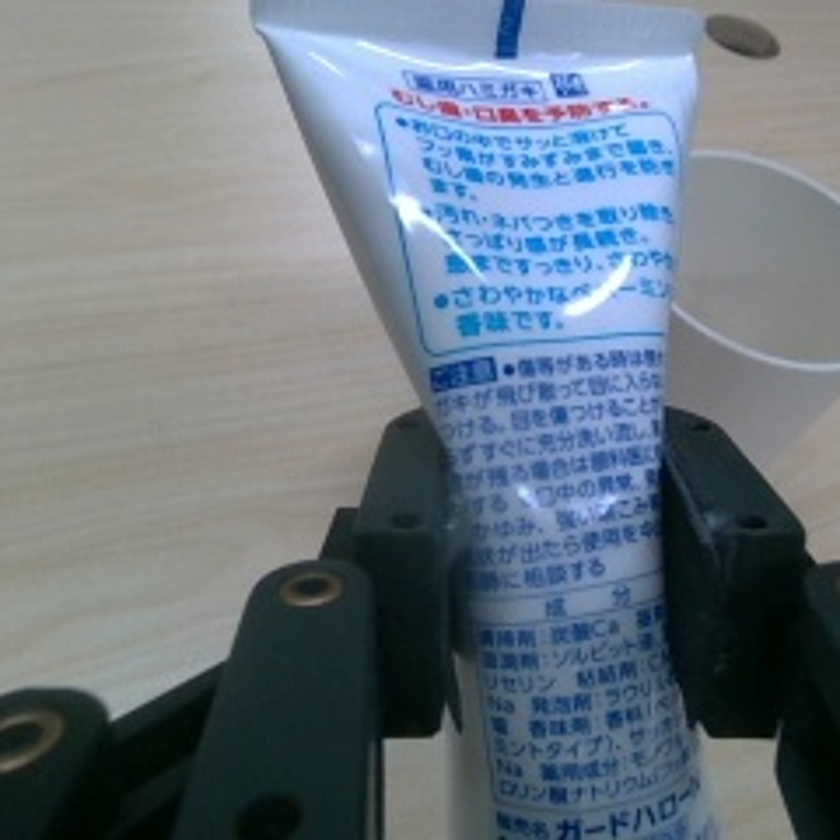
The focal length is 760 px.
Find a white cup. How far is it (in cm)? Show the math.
Position in the image: (792, 288)
Endpoints: (775, 458), (803, 176)
Span in pixels = sqrt((803 - 775)^2 + (458 - 176)^2) = 283 px
Physical span ≈ 7.8 cm
Distance = focal length * physical span / span in pixels = 760 * 7.8 / 283 = 20.9 cm
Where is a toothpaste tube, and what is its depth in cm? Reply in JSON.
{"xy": [495, 113], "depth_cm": 9.3}
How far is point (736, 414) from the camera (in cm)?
18.6
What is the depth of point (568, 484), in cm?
8.7
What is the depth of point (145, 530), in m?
0.221
